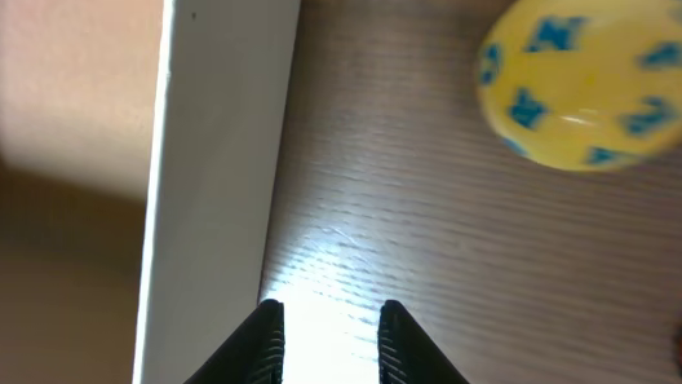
Between the yellow ball seen at (596, 66) and the container seen at (221, 142), the one that comes first in depth is the yellow ball.
The distance between the camera and the spot at pixel (526, 91) comes out to 5.0 in.
The distance between the lens and the spot at pixel (570, 74) is 4.6 in.
The spot at pixel (222, 300) lies at roughly 6.6 in from the camera.
The spot at pixel (671, 323) is at a depth of 7.3 in.
